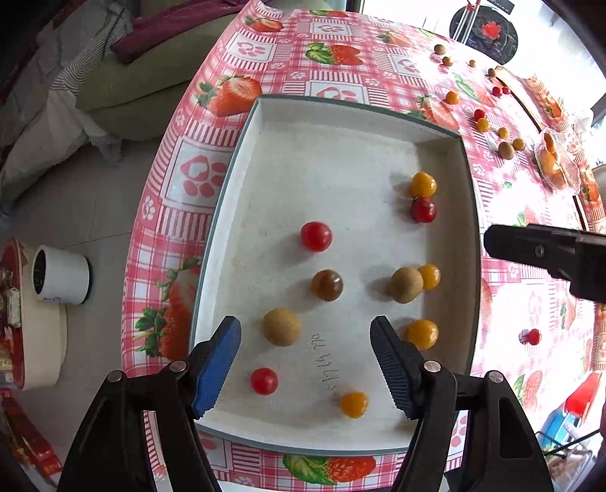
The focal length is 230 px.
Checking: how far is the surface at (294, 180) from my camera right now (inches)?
7.8 inches
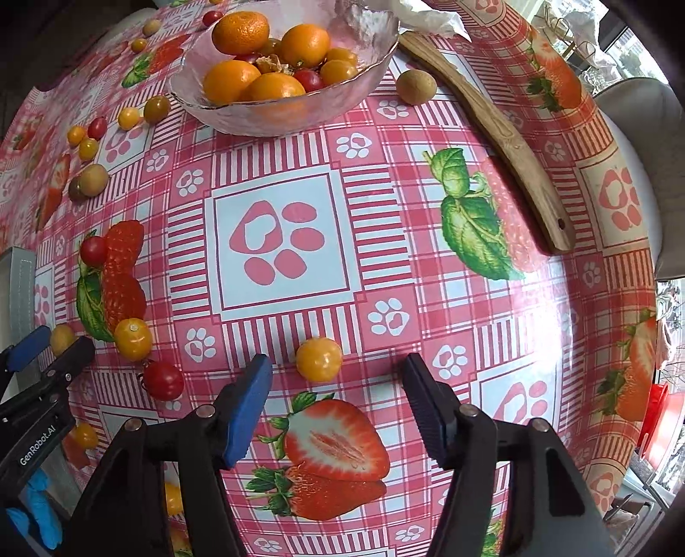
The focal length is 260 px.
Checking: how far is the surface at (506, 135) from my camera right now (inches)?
4.8 inches
